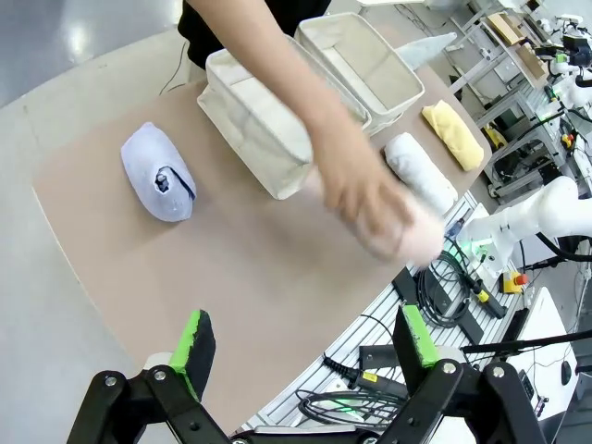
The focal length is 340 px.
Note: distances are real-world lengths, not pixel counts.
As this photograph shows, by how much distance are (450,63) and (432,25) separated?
25.62 inches

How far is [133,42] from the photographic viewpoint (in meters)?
1.63

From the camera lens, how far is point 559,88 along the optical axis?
1.66 meters

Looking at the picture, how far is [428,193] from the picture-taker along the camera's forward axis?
72.8cm

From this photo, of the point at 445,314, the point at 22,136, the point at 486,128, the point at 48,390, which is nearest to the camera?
the point at 445,314

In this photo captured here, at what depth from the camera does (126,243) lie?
1.674ft

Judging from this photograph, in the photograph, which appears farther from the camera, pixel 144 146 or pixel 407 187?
pixel 407 187

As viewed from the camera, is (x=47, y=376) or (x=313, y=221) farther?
(x=47, y=376)

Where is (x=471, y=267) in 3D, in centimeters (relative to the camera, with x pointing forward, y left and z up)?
(97.9, -57.3, -13.7)

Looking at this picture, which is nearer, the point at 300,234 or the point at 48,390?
the point at 300,234

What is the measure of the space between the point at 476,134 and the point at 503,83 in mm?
2710

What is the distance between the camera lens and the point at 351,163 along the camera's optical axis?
403 millimetres

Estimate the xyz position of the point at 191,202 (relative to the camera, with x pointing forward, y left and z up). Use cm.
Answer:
(52.0, 16.6, 3.8)

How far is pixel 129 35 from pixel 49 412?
204.0 cm

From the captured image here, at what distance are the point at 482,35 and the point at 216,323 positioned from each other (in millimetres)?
3776

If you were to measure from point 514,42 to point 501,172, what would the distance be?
1.00 m

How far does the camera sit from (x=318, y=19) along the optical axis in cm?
66.8

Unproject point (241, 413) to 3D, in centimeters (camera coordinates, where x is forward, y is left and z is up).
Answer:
(49.6, 8.8, -31.3)

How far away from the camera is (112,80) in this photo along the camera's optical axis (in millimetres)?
1499

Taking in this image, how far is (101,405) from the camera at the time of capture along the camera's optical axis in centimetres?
7.9

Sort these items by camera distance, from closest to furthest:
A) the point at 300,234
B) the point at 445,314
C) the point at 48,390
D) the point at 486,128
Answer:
the point at 300,234 < the point at 445,314 < the point at 48,390 < the point at 486,128

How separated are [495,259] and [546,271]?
208.9cm

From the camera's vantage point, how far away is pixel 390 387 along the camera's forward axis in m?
0.73
